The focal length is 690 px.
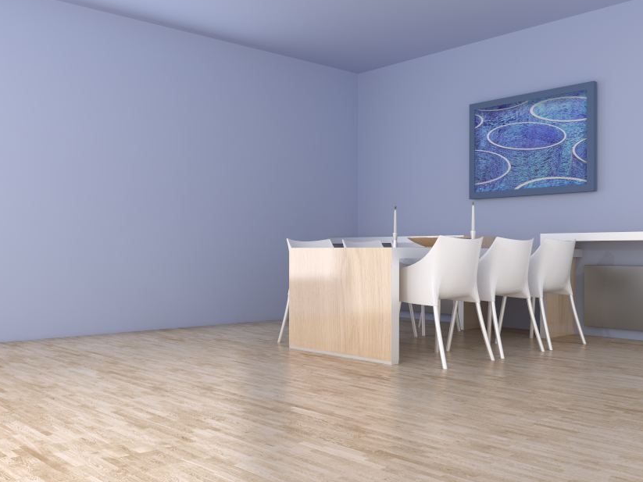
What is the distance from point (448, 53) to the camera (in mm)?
6866

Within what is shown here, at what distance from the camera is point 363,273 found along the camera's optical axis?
440 centimetres

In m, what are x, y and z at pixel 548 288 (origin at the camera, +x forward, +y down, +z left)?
(5.04, 0.35, -1.67)

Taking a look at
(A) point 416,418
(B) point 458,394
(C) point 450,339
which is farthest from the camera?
(C) point 450,339

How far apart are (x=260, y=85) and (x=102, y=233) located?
2.21 m

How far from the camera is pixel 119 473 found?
2159mm

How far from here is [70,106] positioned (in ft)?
18.7

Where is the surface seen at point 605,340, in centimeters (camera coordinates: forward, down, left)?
(537, 78, -223)

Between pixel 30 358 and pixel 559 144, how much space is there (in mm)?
4416

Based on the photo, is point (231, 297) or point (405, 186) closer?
point (231, 297)

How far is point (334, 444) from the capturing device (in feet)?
8.12

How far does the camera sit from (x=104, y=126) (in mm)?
5870

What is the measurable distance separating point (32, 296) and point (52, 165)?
1050 millimetres

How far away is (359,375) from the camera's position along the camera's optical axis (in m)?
3.86

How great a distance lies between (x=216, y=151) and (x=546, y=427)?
4.61 meters

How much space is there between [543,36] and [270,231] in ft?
10.3

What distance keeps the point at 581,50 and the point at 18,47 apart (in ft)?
14.9

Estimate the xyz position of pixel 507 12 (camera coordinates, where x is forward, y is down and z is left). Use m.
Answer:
(5.79, -1.91, -1.56)

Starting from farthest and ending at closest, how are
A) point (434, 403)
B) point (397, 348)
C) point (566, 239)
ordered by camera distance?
point (566, 239) → point (397, 348) → point (434, 403)

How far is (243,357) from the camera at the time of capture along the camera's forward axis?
4526 mm

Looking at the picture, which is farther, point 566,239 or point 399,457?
point 566,239

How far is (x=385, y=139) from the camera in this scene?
7497 millimetres

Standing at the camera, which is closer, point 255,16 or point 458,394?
point 458,394
